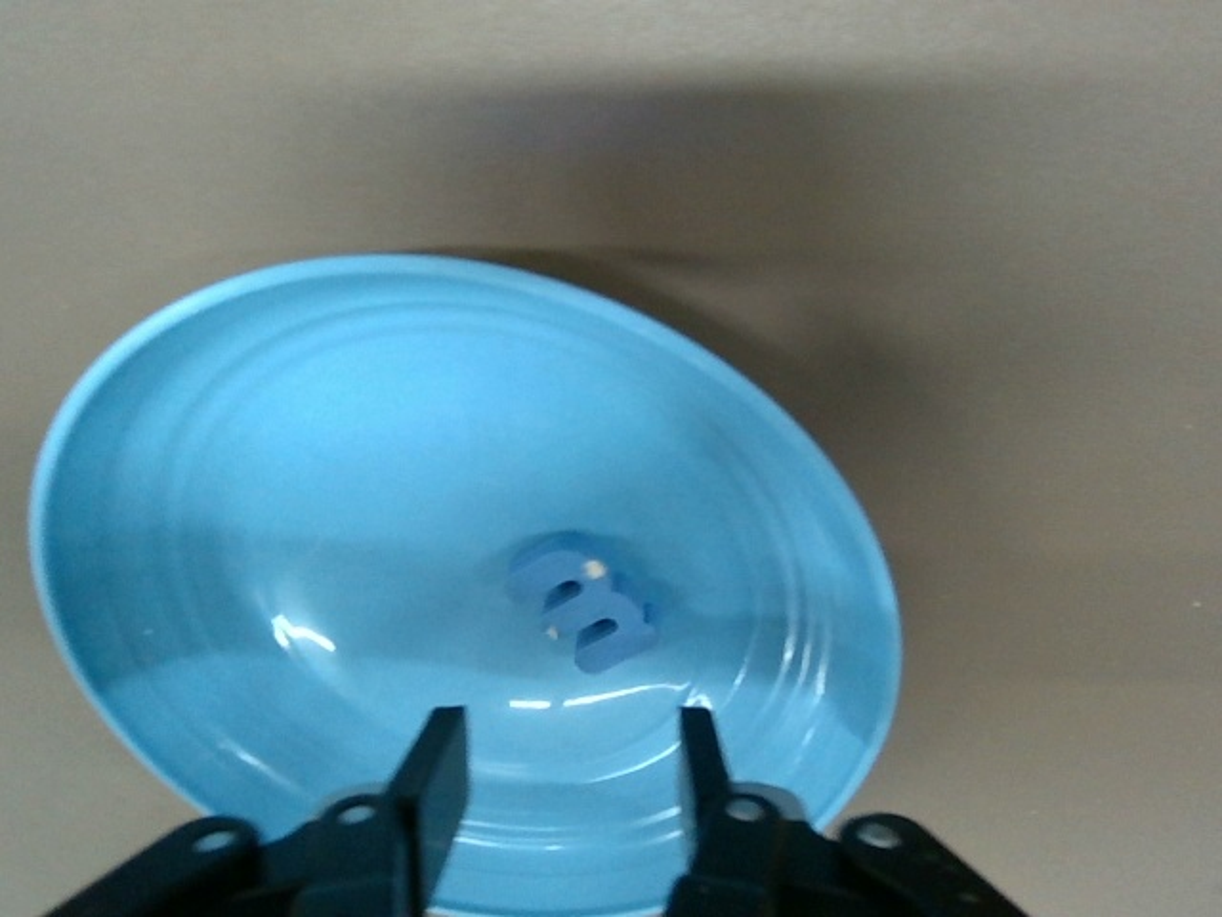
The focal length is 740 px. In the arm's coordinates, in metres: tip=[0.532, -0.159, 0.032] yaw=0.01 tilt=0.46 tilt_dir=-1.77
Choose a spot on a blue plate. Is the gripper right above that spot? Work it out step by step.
Blue plate: pixel (294, 486)
Where the gripper would land: (584, 666)
Error right in the image: about -0.068 m
Error up in the image: about 0.048 m
Image right, in the arm's axes = (cos(yaw), sin(yaw)) = (cos(0.01), sin(0.01)) = (1.000, 0.010)
Image up, in the arm's axes = (-sin(yaw), cos(yaw)) = (-0.010, 1.000)
Move = error right * image right + error up * image up = -0.068 * (1.000, 0.010) + 0.048 * (-0.010, 1.000) = (-0.068, 0.047) m
Goal = tip + move = (0.532, -0.159) + (-0.068, 0.047) = (0.464, -0.112) m
Length of the move = sqrt((-0.068)^2 + 0.047^2) = 0.083 m
Lined up (within 0.02 m)? 0.083 >= 0.02, so no
